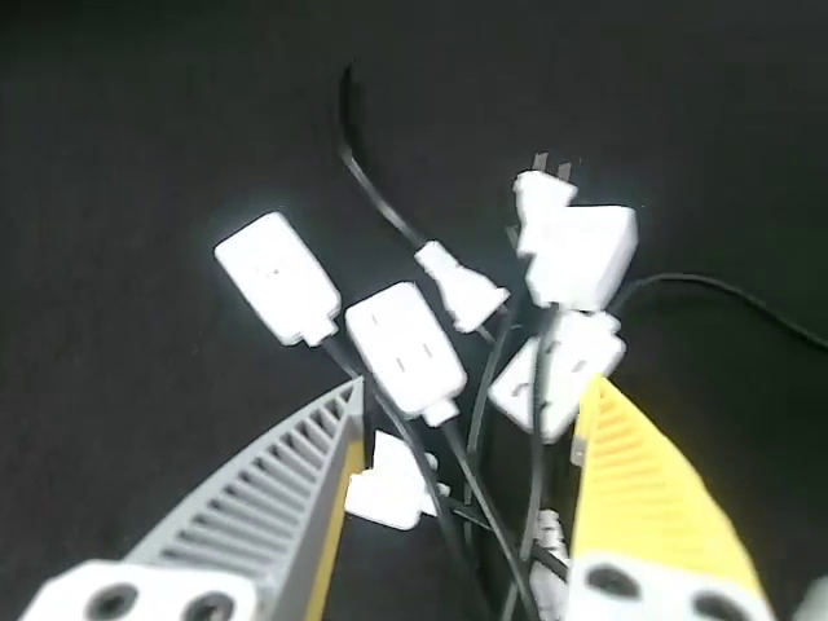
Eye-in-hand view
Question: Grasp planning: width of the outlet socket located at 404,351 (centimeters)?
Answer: 3.2 cm

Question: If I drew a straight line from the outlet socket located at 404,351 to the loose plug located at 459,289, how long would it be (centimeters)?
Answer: 3.7 cm

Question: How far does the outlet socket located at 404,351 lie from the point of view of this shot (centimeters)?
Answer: 22.2 cm

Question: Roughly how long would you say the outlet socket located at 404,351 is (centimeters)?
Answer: 5.6 cm

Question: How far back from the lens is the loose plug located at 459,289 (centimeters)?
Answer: 23.8 cm

